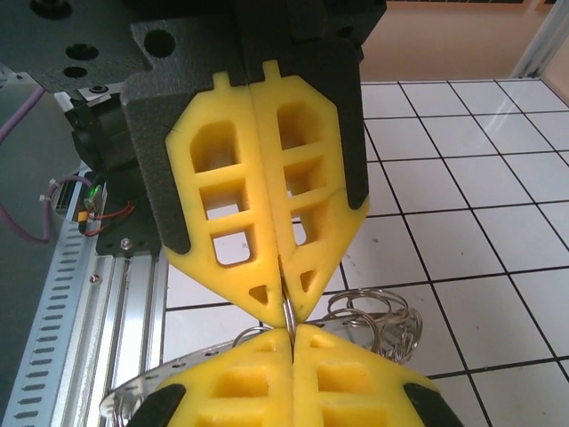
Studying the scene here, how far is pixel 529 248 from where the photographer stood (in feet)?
1.46

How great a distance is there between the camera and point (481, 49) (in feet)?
2.31

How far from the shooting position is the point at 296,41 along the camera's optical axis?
76mm

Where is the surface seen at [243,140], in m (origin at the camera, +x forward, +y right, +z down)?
(0.078, -0.009, -0.017)

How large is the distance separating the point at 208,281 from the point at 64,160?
50.4 centimetres

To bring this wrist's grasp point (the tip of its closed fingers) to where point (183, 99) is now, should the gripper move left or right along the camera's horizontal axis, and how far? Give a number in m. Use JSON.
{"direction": "left", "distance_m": 0.023}

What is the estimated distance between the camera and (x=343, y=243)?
0.09m

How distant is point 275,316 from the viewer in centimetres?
9.1

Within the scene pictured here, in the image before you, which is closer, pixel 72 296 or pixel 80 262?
pixel 72 296

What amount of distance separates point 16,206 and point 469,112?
70.7cm

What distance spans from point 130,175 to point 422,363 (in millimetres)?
372

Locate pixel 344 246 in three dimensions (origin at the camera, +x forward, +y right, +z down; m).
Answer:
(0.092, 0.016, 0.008)

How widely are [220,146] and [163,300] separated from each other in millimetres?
325

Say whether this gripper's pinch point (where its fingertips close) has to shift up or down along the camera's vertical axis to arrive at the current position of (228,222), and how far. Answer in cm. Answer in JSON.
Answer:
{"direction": "up", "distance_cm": 3.3}

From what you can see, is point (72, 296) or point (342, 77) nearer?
point (342, 77)

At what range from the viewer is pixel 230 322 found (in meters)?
0.36

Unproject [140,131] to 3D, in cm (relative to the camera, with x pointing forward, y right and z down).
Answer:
(7.3, -3.0, -1.8)

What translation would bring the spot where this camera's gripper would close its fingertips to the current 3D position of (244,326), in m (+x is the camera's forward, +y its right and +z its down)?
(0.269, -0.044, 0.079)

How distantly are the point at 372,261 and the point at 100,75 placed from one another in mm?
373

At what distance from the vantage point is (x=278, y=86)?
0.255 ft

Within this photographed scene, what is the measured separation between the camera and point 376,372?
67 millimetres

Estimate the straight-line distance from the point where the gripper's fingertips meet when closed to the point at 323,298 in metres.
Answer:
0.30

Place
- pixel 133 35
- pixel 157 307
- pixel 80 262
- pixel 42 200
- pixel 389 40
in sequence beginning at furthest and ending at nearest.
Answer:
pixel 389 40, pixel 42 200, pixel 80 262, pixel 157 307, pixel 133 35

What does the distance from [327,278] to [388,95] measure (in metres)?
0.61

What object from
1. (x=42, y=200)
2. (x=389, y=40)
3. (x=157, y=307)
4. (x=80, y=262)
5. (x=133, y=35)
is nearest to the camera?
(x=133, y=35)

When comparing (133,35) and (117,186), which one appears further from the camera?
(117,186)

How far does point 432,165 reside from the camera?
0.53m
